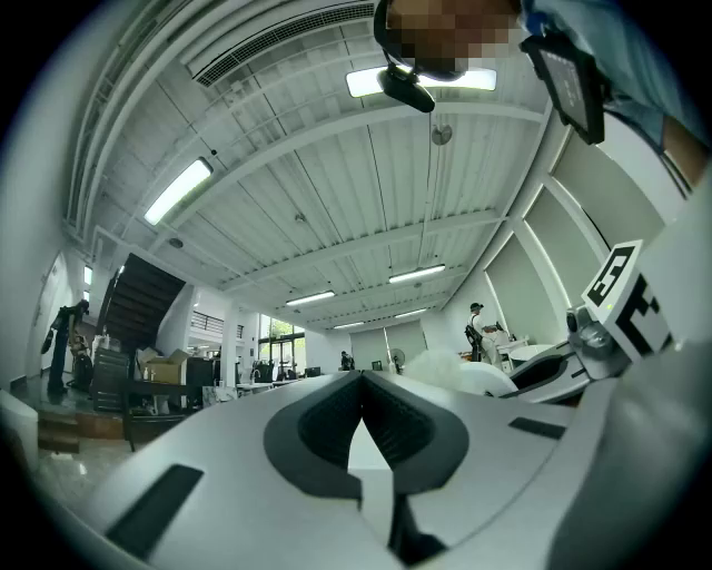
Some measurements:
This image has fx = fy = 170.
does the surface at <329, 252> sit closer to the lens than the surface at <258, 195> does
=> no
does the surface at <245, 269> sit closer to the lens than the surface at <284, 296> does
=> yes
does the surface at <395, 187> sit closer to the lens than the surface at <268, 375> does
=> yes
Looking at this photo, what's the depth of the surface at <266, 353>? I need it in metres.
=> 5.94 metres
Roughly how far is the surface at <266, 353> from the surface at <395, 187> in the actual scene? I need it in metres.
=> 6.97 metres
